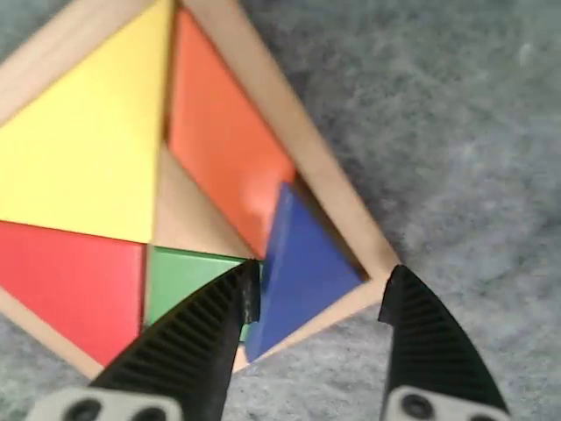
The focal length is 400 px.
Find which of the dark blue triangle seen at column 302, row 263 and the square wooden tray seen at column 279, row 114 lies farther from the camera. It's the dark blue triangle.
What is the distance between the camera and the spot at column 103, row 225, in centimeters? The camera is 13.6 cm from the spot at column 103, row 225.
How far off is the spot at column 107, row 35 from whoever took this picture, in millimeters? I'd estimate 107 mm.
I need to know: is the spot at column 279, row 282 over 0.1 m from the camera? yes
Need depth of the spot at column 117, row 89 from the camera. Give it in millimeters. The depth is 113 mm.
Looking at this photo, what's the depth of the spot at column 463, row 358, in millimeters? 88 mm or so.
